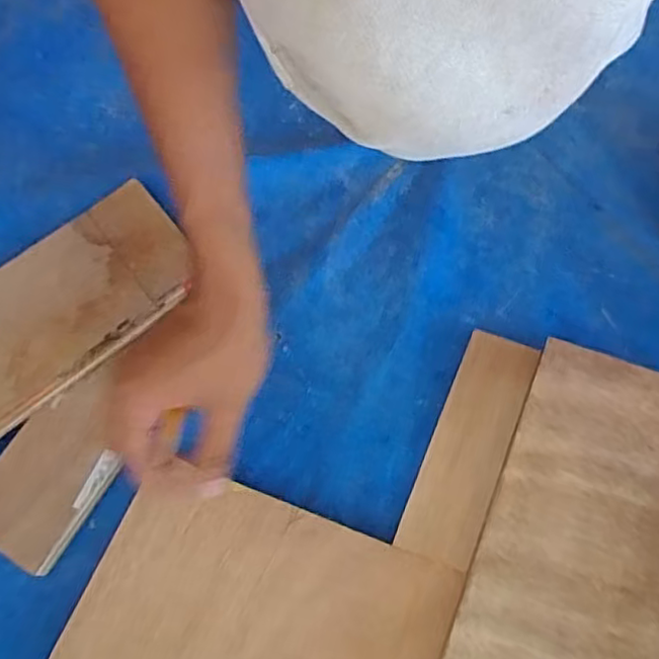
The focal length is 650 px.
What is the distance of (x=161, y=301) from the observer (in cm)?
51.2

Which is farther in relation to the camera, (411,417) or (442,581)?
(411,417)

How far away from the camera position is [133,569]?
44.7 cm

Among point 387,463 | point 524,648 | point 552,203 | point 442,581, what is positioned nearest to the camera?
point 524,648

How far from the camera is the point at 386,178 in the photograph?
0.568 metres

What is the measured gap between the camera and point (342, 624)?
41.6 cm

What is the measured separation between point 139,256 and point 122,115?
0.174m

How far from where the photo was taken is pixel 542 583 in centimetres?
38.5

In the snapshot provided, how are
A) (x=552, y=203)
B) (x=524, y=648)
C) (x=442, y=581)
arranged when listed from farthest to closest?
1. (x=552, y=203)
2. (x=442, y=581)
3. (x=524, y=648)

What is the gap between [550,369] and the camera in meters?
0.440

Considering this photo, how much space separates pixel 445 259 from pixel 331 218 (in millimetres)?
105

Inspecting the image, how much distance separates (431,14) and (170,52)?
22.3cm

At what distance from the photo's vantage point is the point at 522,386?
458mm

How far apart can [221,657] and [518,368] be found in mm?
279

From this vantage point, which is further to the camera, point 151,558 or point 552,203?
point 552,203

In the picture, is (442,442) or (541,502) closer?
(541,502)

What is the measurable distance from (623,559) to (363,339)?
0.243 meters

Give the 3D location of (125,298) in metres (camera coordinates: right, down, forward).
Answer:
(-0.152, -0.023, 0.518)

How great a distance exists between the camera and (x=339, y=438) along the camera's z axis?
1.567 ft

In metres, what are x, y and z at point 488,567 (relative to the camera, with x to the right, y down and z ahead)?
(0.101, 0.150, 0.394)

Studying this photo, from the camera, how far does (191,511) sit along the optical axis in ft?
1.504

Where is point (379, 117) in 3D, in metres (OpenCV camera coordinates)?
(0.016, -0.064, 0.199)

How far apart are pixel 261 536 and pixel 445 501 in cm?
12.7
